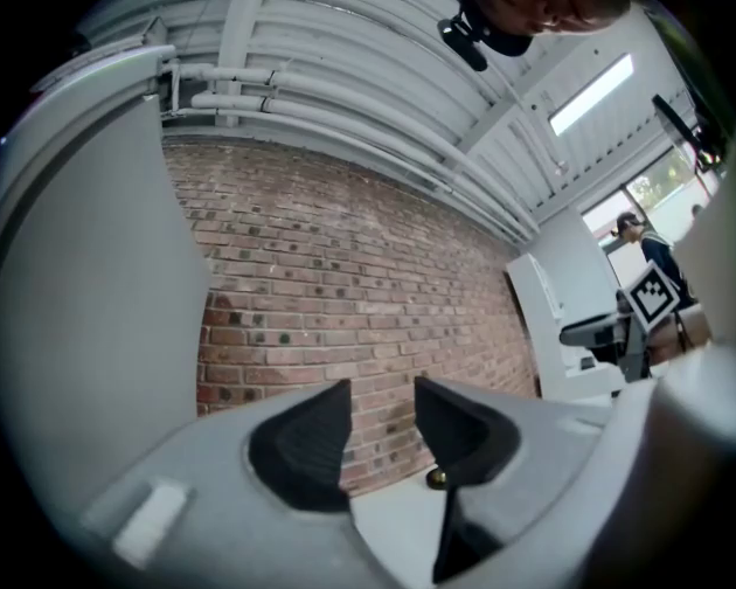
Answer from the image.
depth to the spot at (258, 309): 53.2 cm
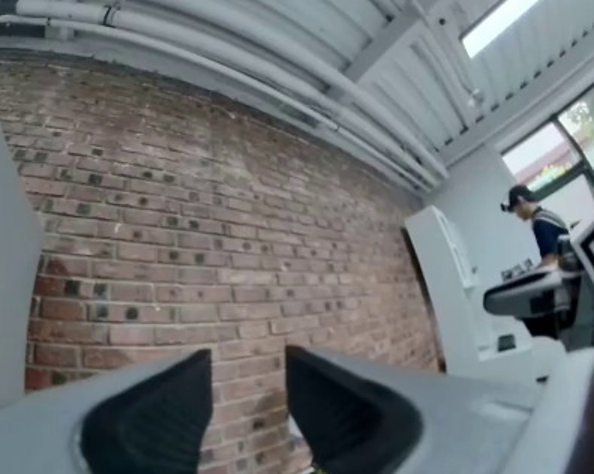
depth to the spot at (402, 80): 169.9 cm
